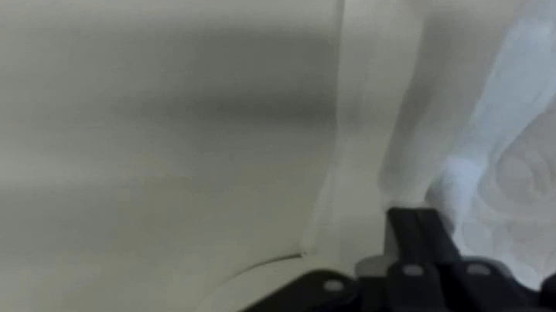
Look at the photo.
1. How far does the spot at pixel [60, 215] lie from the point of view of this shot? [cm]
23.2
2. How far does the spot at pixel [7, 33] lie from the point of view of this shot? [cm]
18.4
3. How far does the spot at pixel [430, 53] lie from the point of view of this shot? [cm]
19.3
